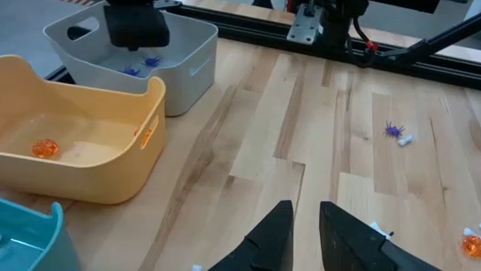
**Question:** To get my fingers lined up with the orange pumpkin at (46, 148), which way and how far do I move sideways?
a: 0.281 m to the left b: 0.281 m to the right
**Answer:** a

**Question:** Relative to the hand, does the white bone at (468, 233) fall on the left or right?
a: right b: left
**Answer:** a

**Question:** What vertical offset, in the gripper frame, lies between the white bone at (468, 233) and the gripper's approach axis?
a: 0.132 m up b: 0.132 m down
**Answer:** b

**Question:** Along the tool's pointing axis, how far past the tip is the white bone at (468, 233)?
a: 0.117 m b: 0.187 m
**Answer:** b

